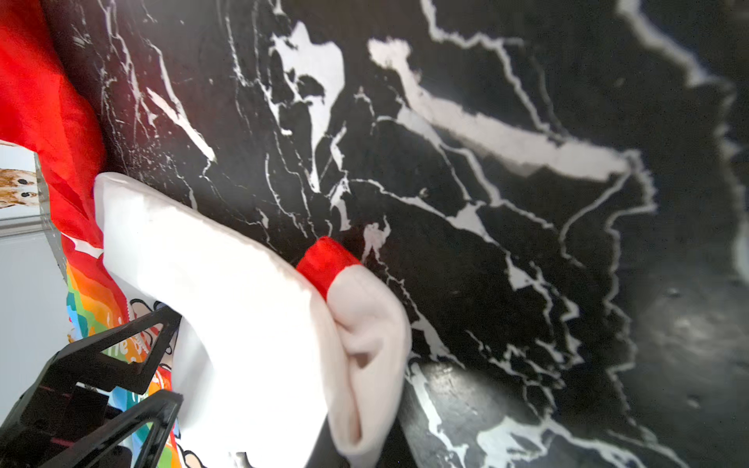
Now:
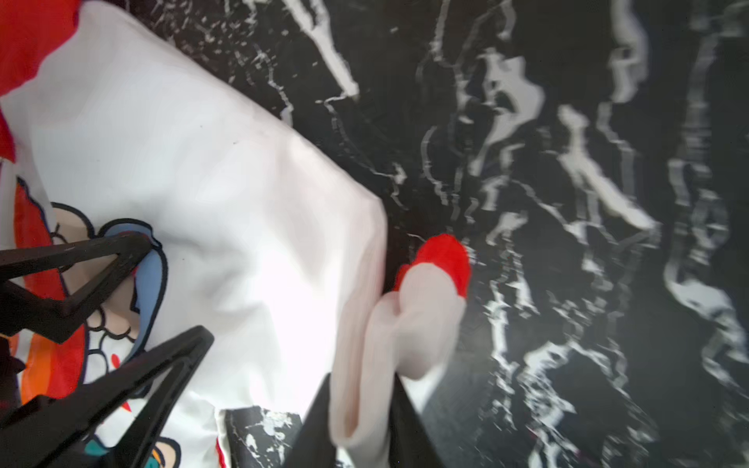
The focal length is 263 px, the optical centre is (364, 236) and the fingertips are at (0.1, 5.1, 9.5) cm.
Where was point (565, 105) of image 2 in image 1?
[370, 41]
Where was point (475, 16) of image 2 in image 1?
[250, 12]
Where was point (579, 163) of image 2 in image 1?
[425, 113]
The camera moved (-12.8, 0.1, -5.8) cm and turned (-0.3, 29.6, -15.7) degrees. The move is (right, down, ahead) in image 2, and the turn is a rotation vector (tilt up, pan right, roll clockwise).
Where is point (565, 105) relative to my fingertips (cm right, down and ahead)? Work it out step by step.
In image 1: (370, 41)
Lens distortion: small
With the camera's turn undone = (370, 41) rotated by (0.3, -29.6, 15.7) degrees = (286, 14)
Disparity in x = 286 − 565 = -279 px
Pixels from centre = 286 − 364 = -78 px
Depth = (focal length × move right − pixels from centre × move ahead) / disparity = (263 × (-12.8) − (-78) × (-5.8)) / (-279) = (-3366.4 − 452.4) / (-279) = -3818.8 / (-279) = 13.7 cm
Right of the camera ≈ 10.5 cm
Down from the camera ≈ -6.4 cm
Offset = (right, down, depth) − fingertips = (10.5, -6.4, 13.7) − (0.1, 5.1, 9.5) = (10.4, -11.5, 4.2) cm
If I closed now, would that point be between the fingertips? no
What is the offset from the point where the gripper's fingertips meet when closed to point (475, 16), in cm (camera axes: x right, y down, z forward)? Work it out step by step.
In image 1: (250, 12)
Lens distortion: small
With the camera's turn undone = (250, 12) rotated by (0.3, -29.6, 15.7) degrees = (133, -135)
Disparity in x = 133 − 475 = -342 px
Pixels from centre = 133 − 364 = -231 px
Depth = (focal length × move right − pixels from centre × move ahead) / disparity = (263 × (-12.8) − (-231) × (-5.8)) / (-342) = (-3366.4 − 1339.8) / (-342) = -4706.2 / (-342) = 13.8 cm
Right of the camera ≈ 5.9 cm
Down from the camera ≈ -10.8 cm
Offset = (right, down, depth) − fingertips = (5.9, -10.8, 13.8) − (0.1, 5.1, 9.5) = (5.8, -15.9, 4.3) cm
If I closed now, would that point be between the fingertips? no
